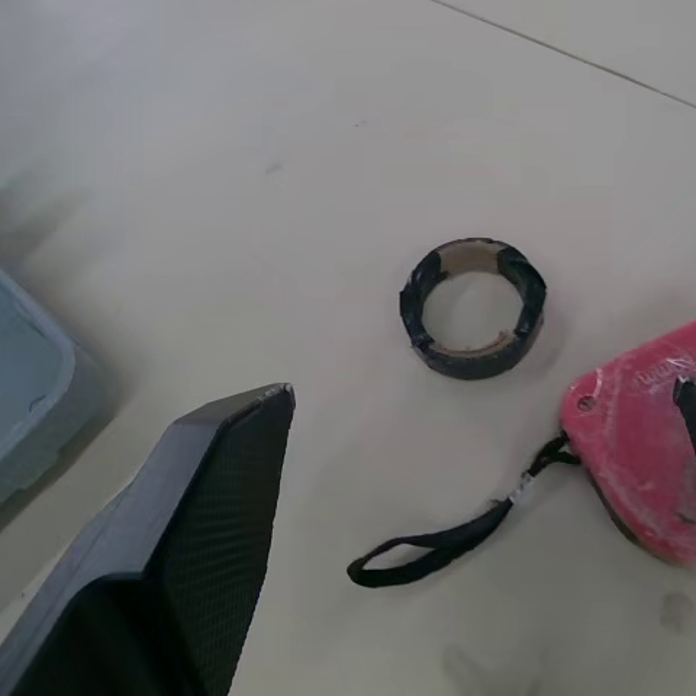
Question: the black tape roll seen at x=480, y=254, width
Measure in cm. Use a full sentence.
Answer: The span of the black tape roll seen at x=480, y=254 from edge to edge is 4.5 centimetres.

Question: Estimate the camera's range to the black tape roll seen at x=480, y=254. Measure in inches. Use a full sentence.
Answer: From where the picture was taken, the black tape roll seen at x=480, y=254 is about 7.1 inches away.

